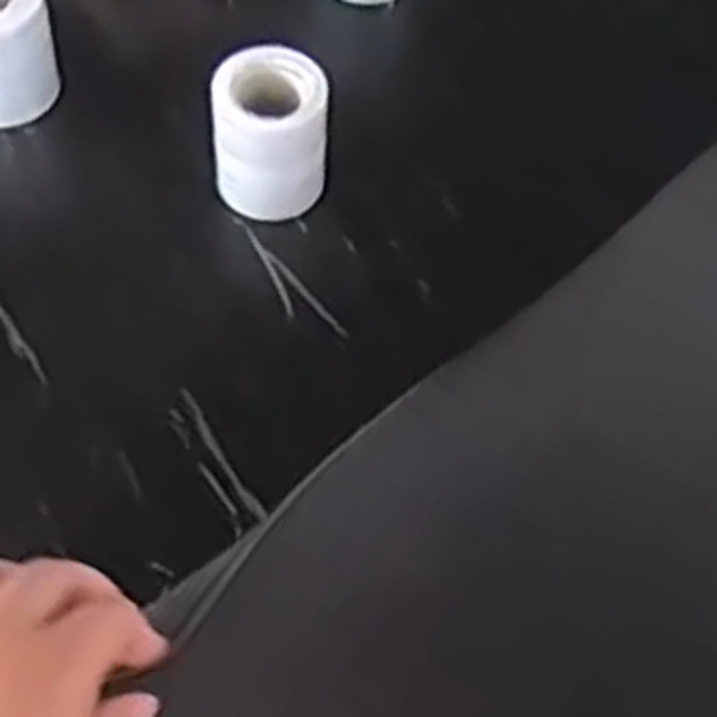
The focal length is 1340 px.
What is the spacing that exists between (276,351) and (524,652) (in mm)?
188

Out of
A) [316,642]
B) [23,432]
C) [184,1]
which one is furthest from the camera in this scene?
[184,1]

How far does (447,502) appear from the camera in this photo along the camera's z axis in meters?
0.556

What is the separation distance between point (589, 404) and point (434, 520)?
8.4 centimetres

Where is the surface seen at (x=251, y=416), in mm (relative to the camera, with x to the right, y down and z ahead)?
(-49, 27, 617)

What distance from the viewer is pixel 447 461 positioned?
55.9 centimetres

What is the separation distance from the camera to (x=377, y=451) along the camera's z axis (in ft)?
1.813

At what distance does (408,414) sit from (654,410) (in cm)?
10.6

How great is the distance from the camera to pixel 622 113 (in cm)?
73.0

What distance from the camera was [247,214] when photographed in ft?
2.200

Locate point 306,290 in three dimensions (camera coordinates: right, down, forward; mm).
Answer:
(-25, -33, 657)

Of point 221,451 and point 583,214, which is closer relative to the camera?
point 221,451

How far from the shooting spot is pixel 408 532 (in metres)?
0.551

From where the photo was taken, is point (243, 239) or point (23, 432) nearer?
point (23, 432)

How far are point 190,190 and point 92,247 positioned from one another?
60 millimetres

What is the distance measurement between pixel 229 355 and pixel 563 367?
6.30 inches

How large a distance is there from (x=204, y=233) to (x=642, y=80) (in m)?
0.257

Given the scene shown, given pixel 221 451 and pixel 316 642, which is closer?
pixel 316 642

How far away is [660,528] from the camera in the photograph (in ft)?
1.835

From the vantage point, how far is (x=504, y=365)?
1.877ft

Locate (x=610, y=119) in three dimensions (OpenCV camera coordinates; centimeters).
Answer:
(13.4, -12.7, 72.8)

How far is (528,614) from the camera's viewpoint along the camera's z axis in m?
0.550

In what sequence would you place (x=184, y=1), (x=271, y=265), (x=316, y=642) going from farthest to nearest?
(x=184, y=1) > (x=271, y=265) > (x=316, y=642)
